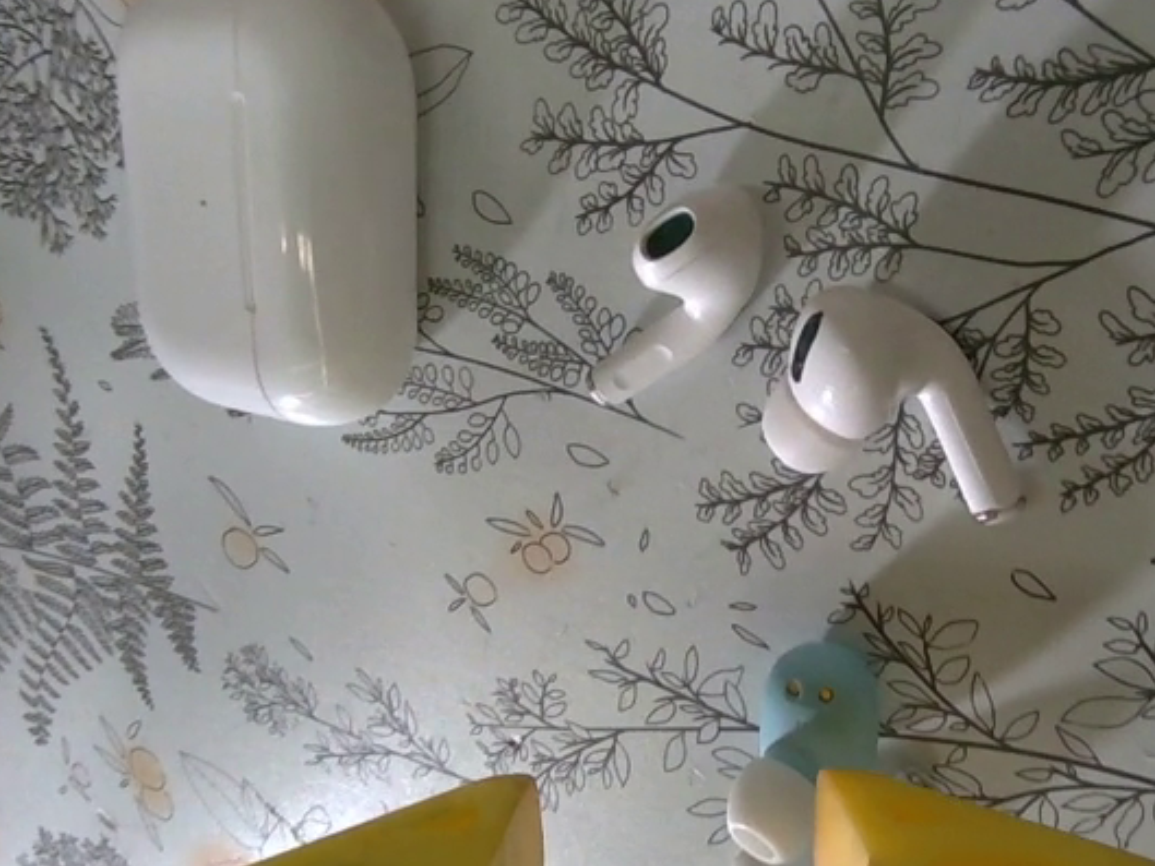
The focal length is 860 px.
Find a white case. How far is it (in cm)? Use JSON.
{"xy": [265, 81], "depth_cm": 10.3}
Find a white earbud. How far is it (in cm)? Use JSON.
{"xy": [697, 251], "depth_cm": 9.4}
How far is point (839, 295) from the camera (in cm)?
9.2
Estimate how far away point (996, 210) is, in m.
0.095
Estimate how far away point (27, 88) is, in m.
0.148
